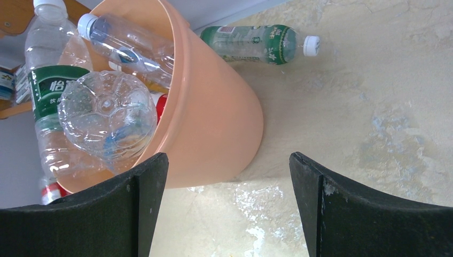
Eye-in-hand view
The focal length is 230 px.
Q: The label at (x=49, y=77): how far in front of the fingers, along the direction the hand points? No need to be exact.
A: Roughly 12 cm
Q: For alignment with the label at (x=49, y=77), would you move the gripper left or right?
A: Left
